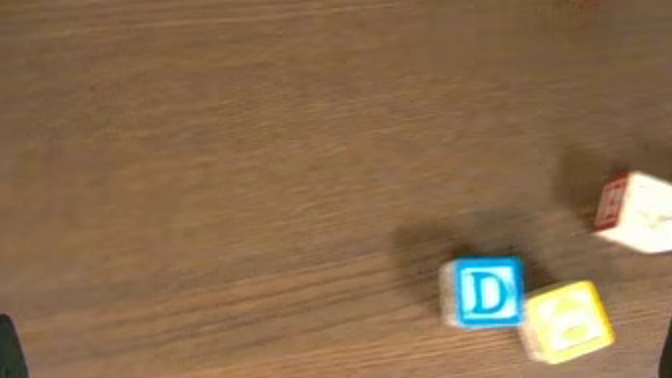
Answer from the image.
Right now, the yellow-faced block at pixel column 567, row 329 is 9.2 inches from the gripper tips.
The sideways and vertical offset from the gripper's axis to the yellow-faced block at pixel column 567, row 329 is 4.0 inches right and 5.7 inches down.
